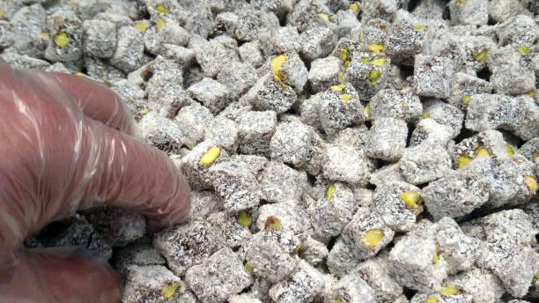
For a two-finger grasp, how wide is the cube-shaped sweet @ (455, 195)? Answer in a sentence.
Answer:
The real width of the cube-shaped sweet @ (455, 195) is roughly 1.6 cm.
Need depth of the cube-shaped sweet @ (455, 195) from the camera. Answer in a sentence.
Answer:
The camera sees the cube-shaped sweet @ (455, 195) at a depth of 24.2 cm.
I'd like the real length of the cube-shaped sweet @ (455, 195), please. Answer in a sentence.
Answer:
In real life, the cube-shaped sweet @ (455, 195) is about 2.4 cm long.
